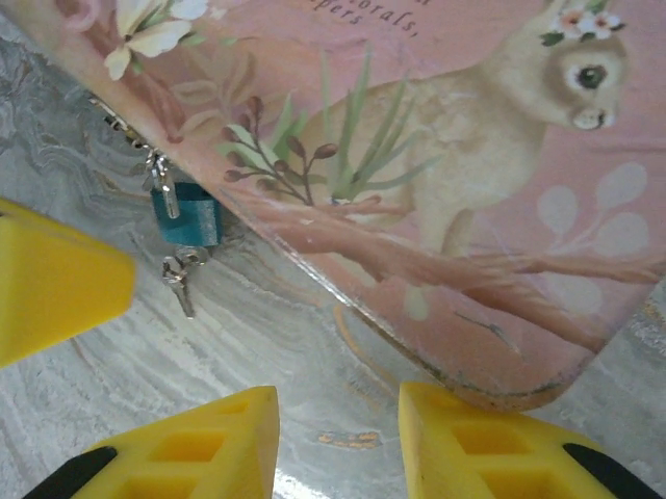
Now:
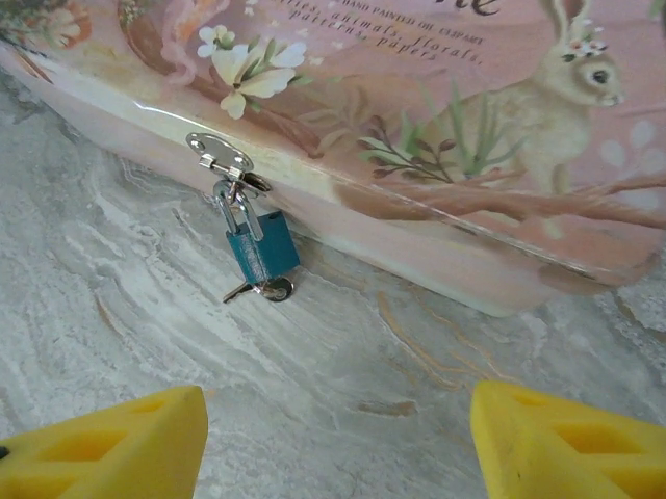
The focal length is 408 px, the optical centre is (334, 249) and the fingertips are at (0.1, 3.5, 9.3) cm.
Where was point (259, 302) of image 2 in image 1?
[212, 325]
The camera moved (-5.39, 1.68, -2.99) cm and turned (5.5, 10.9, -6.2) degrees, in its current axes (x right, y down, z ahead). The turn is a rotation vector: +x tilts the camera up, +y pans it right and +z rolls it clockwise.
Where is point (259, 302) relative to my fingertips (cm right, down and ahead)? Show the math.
In image 1: (212, 325)
Lens distortion: small
With the camera's turn undone = (212, 325) rotated by (-5.5, -10.9, 6.2) degrees = (106, 355)
Shift in x = 106 - 259 = -153 px
Pixels from centre = 106 - 334 = -228 px
Depth = (focal length * move right - pixels from centre * move ahead) / shift = (408 * (-5.39) - (-228) * (-2.99)) / (-153) = (-2199.12 - 681.72) / (-153) = -2880.84 / (-153) = 18.8 cm
Right of the camera = (x - centre x) * depth / focal length = (259 - 334) * 18.8 / 408 = -3.5 cm
Down from the camera = (y - centre y) * depth / focal length = (302 - 249) * 18.8 / 408 = 2.4 cm
Offset = (right, down, depth) - fingertips = (-3.5, 2.4, 18.8) - (0.1, 3.5, 9.3) = (-3.6, -1.1, 9.5) cm
If I closed now, would that point be between the fingertips? no
